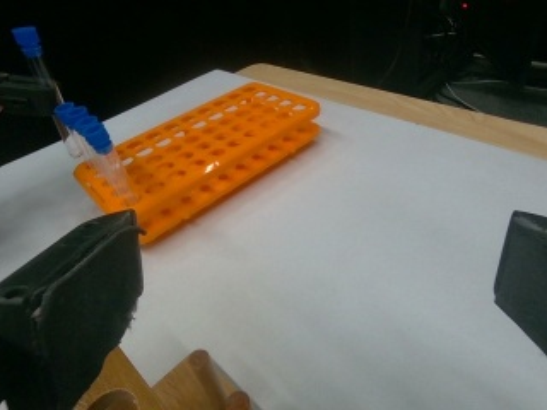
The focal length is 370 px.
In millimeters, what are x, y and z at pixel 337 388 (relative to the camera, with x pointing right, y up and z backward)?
(38, -110, -220)

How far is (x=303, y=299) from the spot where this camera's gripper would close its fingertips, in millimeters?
172

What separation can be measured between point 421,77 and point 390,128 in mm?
1434

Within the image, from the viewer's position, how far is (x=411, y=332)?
0.787ft

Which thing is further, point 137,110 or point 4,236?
point 137,110

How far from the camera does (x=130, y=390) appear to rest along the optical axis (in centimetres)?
15.2

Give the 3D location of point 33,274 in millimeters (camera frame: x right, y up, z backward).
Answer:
(-40, -11, -62)

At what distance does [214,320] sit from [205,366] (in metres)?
0.101

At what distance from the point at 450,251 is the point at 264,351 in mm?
160

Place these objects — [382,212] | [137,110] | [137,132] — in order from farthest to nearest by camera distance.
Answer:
1. [137,110]
2. [137,132]
3. [382,212]

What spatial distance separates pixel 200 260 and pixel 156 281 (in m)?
0.039

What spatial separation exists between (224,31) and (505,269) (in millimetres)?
1475

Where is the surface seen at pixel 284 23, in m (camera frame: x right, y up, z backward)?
(0.048, 0.797, -1.617)

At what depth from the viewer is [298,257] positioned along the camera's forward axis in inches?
11.98

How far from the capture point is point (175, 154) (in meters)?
0.368

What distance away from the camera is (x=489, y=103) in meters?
1.703

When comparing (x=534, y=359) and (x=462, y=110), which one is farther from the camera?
(x=462, y=110)

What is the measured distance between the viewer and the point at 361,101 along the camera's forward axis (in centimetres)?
53.8

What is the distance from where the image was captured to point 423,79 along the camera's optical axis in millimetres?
1687

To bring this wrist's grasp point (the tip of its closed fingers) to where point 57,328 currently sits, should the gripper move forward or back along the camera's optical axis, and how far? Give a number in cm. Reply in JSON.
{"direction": "back", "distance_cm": 5.2}

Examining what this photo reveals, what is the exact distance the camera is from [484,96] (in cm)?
175.4

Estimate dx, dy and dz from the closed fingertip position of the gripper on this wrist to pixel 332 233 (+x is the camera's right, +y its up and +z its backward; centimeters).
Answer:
(4.0, -1.8, -20.6)

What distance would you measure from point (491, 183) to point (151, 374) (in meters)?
0.321

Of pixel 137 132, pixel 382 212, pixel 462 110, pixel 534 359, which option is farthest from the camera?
pixel 137 132

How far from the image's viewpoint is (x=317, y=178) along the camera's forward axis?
0.381m

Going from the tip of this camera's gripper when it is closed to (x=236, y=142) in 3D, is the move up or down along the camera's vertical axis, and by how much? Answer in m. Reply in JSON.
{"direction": "up", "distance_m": 0.069}

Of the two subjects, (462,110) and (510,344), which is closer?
(510,344)
